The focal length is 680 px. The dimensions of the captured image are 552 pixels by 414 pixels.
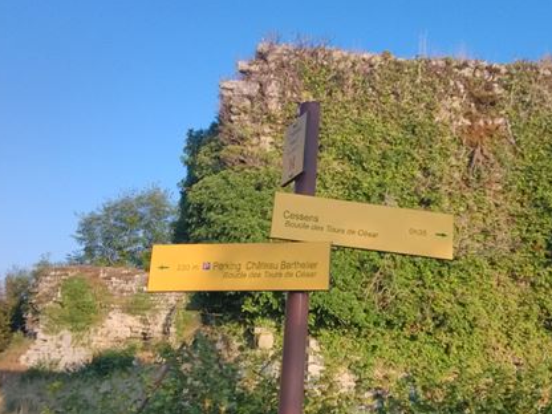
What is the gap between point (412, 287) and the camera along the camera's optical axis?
758 cm

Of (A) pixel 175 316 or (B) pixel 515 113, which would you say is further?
(A) pixel 175 316

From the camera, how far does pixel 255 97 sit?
846 cm

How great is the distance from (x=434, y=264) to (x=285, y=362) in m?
5.33

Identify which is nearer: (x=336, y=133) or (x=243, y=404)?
(x=243, y=404)

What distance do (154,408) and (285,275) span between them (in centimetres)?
267

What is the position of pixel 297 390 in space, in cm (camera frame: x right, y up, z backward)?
(8, -69, -257)

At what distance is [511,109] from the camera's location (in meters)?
8.33

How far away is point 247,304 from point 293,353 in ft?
16.5

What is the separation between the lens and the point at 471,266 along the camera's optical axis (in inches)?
302

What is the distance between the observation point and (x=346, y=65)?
27.5 feet

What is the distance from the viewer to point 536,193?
313 inches

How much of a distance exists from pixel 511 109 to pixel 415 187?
1677 millimetres

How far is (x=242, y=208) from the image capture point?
25.6 ft

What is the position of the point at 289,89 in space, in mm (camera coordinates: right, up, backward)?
(175, 1449, -8395)

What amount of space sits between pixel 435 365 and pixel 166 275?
5.38 metres

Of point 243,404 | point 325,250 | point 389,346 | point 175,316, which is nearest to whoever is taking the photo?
point 325,250

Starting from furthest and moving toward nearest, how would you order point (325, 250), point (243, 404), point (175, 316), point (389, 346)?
point (175, 316) → point (389, 346) → point (243, 404) → point (325, 250)

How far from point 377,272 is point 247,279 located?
5102 mm

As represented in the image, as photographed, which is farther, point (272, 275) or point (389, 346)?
point (389, 346)

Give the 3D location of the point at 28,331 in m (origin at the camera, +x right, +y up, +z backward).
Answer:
(-5.01, -2.52, -14.20)

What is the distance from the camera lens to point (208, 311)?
811cm

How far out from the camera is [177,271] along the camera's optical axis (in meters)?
2.79
